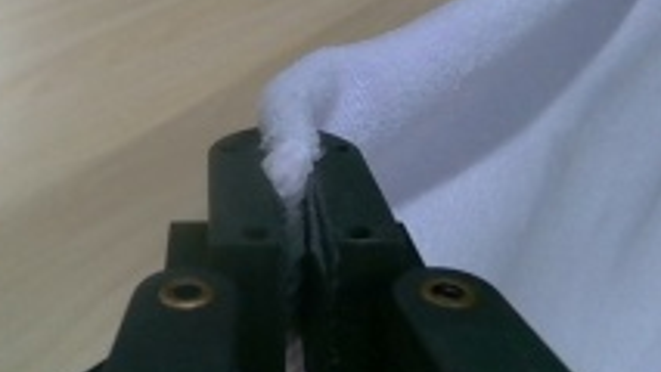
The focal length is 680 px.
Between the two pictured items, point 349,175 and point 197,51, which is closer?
point 349,175

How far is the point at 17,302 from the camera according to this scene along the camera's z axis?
25.9 cm

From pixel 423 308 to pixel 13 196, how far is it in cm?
26.8

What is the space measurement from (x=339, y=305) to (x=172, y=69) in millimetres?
328

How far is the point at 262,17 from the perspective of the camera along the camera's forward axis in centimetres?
44.5

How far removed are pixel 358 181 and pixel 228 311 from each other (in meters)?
0.03

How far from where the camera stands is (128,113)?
1.141 ft

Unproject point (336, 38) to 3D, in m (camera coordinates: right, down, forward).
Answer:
(0.003, -0.099, 0.455)

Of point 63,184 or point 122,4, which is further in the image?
point 122,4

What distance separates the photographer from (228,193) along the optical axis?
0.297ft

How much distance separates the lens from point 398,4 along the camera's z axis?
0.51 meters

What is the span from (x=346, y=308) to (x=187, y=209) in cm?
24.9

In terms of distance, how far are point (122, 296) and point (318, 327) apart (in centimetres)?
21.2

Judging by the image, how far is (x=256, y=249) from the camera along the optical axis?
7.8cm

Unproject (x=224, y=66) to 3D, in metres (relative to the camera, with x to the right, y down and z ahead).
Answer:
(-0.064, -0.072, 0.398)

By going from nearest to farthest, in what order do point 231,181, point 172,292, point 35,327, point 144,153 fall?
point 172,292 → point 231,181 → point 35,327 → point 144,153

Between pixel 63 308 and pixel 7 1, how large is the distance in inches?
8.66

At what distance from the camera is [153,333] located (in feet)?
0.21

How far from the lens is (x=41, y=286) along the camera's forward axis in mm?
267

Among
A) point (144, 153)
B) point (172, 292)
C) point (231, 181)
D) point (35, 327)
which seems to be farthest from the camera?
point (144, 153)

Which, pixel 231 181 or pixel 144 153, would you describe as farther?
pixel 144 153

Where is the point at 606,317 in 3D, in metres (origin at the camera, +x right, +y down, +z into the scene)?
(0.112, 0.054, 0.306)

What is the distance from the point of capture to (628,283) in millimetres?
312
